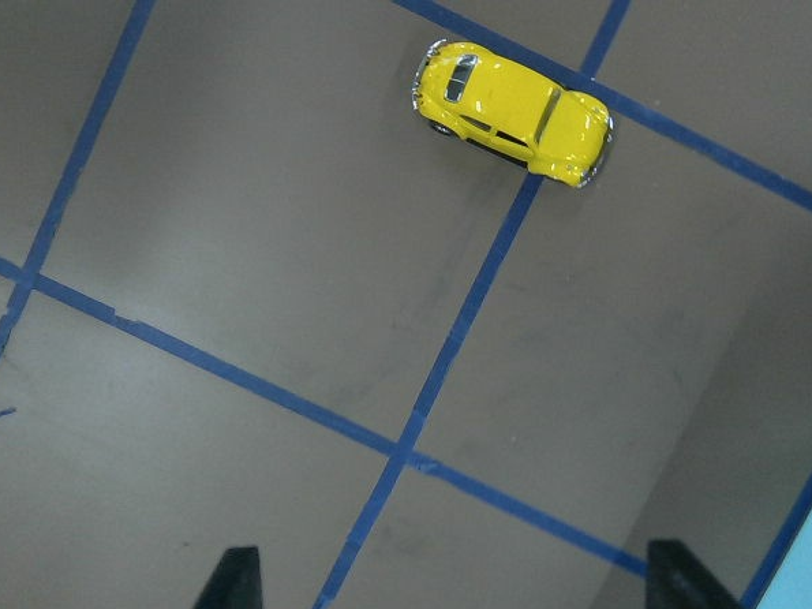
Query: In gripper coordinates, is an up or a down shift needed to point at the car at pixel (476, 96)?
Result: up
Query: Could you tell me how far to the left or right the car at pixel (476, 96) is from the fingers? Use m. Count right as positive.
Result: 0.026
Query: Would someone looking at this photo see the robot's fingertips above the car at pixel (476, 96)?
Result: no
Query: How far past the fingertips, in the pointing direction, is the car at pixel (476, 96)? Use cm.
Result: 19.0
